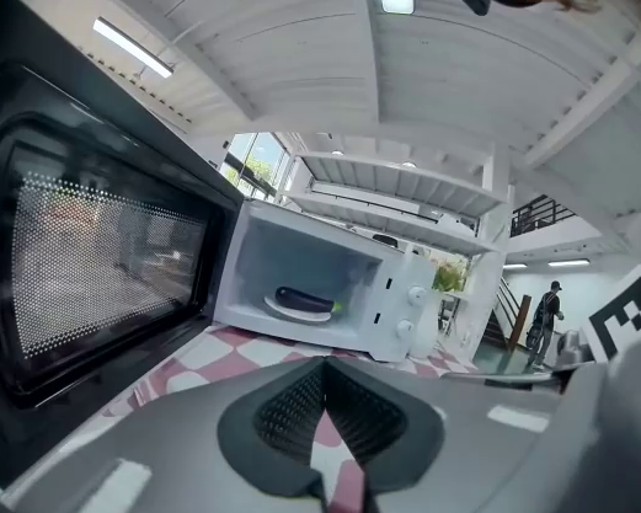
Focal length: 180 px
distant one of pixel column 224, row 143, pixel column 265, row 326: pixel column 224, row 143
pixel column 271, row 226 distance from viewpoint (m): 0.34
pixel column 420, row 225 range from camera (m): 1.32
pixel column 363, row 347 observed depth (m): 0.37
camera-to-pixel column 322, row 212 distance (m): 1.91
